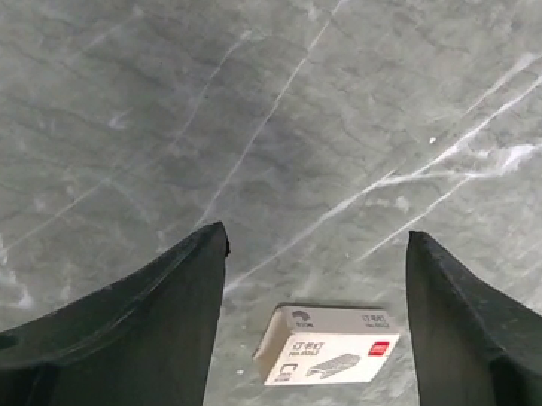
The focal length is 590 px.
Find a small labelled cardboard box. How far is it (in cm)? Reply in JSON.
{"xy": [329, 345], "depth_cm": 23.4}
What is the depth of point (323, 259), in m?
0.23
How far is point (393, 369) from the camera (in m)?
0.29
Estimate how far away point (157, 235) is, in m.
0.20
